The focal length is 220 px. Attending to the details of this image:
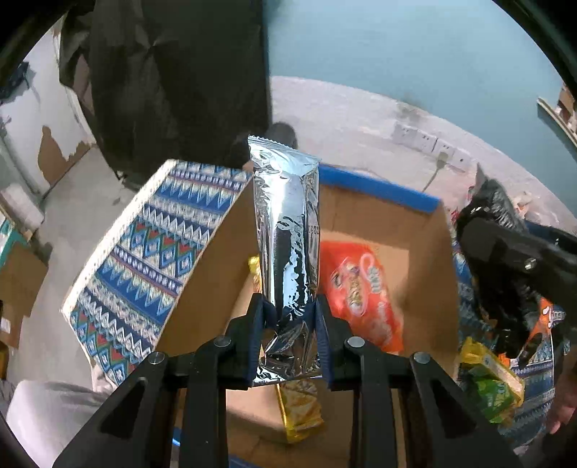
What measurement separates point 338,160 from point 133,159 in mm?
805

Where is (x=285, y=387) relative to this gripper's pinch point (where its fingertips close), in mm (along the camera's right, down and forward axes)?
(-1, 108, 54)

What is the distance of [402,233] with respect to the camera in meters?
0.279

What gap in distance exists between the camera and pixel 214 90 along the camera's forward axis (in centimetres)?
49.3

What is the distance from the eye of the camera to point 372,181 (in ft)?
0.774

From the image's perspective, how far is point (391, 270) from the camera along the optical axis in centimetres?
29.1

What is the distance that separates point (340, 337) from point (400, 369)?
28 millimetres

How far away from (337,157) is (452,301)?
2.815ft

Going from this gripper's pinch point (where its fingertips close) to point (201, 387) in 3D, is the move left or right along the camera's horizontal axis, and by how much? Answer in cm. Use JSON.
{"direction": "left", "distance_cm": 2.5}

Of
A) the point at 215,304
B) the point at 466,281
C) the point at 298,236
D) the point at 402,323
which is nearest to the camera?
the point at 298,236

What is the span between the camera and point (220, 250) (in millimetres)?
212

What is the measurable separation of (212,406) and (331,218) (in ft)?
0.947

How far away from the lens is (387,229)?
28.6 centimetres

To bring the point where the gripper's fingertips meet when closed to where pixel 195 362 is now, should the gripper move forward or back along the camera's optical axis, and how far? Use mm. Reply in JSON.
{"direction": "back", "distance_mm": 69}

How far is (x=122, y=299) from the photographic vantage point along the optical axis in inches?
10.32

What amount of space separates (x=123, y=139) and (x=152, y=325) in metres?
0.562

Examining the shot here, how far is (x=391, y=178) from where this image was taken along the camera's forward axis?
0.855 meters

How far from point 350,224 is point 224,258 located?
0.596 feet

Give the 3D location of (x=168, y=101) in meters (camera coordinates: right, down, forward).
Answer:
(-0.280, -0.335, 0.388)

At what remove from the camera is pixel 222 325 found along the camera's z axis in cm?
24.4

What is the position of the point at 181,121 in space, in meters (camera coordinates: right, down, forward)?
(-0.270, -0.313, 0.460)

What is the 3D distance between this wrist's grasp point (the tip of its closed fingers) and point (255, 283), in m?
0.136

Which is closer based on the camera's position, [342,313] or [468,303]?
[342,313]

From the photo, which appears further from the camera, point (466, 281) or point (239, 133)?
point (239, 133)

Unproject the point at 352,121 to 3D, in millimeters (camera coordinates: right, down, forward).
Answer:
(251, -466, 729)

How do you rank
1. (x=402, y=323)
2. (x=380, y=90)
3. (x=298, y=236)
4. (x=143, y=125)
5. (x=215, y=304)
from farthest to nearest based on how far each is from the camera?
(x=380, y=90), (x=143, y=125), (x=402, y=323), (x=215, y=304), (x=298, y=236)

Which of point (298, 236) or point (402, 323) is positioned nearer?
point (298, 236)
